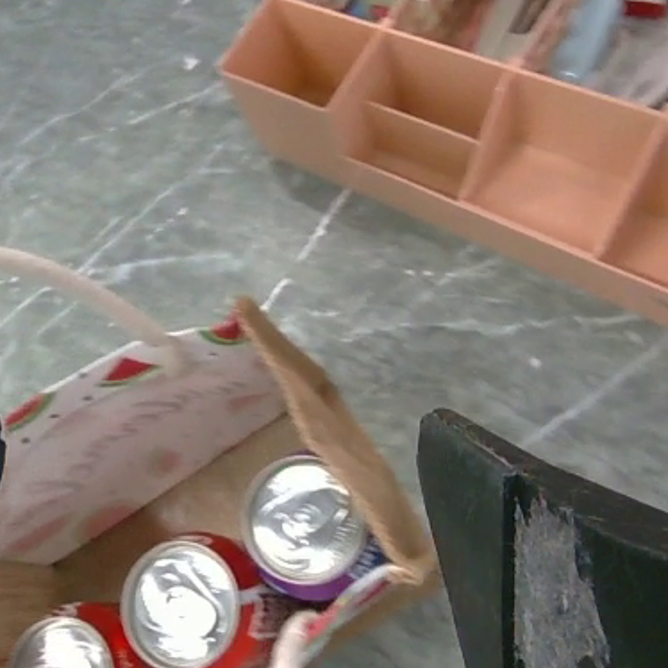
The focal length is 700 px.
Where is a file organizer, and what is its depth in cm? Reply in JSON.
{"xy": [658, 211], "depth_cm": 40.1}
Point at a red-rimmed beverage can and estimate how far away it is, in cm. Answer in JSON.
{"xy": [200, 613], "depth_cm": 29.9}
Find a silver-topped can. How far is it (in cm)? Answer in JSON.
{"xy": [313, 547], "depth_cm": 29.5}
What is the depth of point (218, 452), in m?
0.435
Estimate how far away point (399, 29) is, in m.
0.416
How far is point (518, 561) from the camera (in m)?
0.096
